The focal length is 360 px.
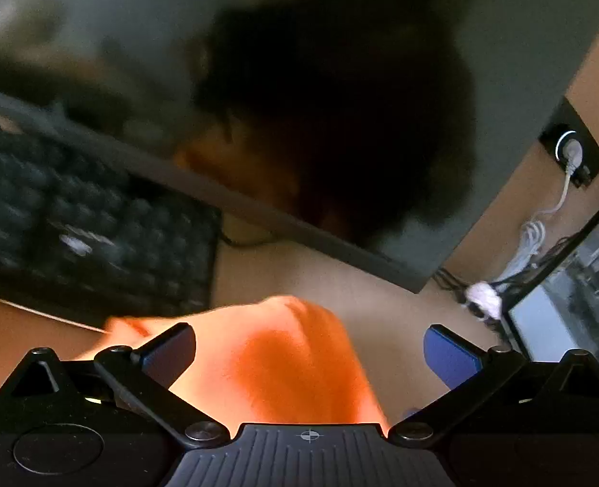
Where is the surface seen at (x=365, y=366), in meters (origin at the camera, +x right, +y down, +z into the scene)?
(0.064, 0.120, 0.336)

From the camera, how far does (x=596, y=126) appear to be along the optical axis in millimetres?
413

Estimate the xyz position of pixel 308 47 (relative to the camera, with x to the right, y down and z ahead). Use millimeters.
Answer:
(5, -125, 208)

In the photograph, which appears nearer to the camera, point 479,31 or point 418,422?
point 418,422

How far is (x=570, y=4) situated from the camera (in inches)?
7.03

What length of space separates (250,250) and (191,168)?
0.136 metres

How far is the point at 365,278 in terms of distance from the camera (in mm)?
438

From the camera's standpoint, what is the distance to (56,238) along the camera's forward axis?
20.8 cm

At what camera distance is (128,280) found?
9.11 inches

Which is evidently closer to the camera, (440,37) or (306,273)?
(440,37)

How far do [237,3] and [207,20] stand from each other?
0.022 metres

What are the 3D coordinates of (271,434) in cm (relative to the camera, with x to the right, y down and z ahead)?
(-0.5, 3.5, 6.1)

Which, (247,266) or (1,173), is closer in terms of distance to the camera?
(1,173)

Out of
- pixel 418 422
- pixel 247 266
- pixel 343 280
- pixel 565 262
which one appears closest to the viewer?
pixel 418 422

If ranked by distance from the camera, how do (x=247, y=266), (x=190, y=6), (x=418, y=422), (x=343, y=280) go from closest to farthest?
(x=418, y=422) → (x=190, y=6) → (x=247, y=266) → (x=343, y=280)

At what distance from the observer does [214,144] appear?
0.243 metres

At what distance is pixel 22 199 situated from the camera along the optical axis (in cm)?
19.9

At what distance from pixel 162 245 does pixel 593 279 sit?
62.4 cm

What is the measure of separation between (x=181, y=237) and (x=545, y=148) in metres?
0.528

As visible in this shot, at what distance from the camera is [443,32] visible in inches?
8.00

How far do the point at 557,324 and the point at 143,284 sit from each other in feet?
2.013

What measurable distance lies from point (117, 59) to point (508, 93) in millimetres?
287

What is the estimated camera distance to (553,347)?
0.483 m
